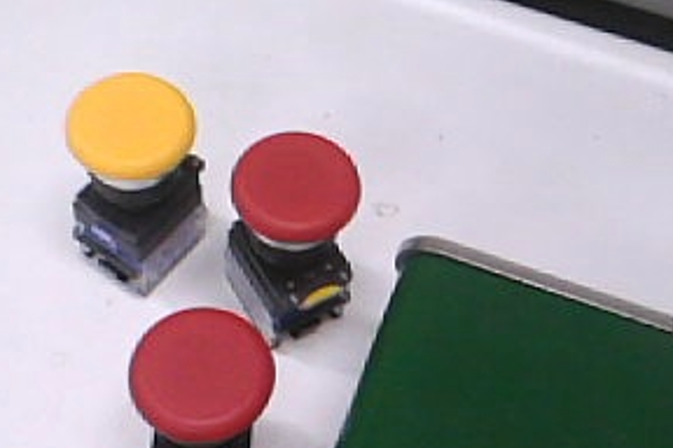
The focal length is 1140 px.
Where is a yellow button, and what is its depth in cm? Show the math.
Location: (129, 127)
Endpoints: (66, 126), (195, 126)
Apparent span = 195 - 66 = 129 px
Real span ~ 3.7 cm
Distance from the camera = focal length * real span / apparent span = 1140 * 3.7 / 129 = 32.7 cm
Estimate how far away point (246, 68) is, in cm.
44.0
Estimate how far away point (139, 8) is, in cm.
45.2
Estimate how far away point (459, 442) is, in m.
0.301
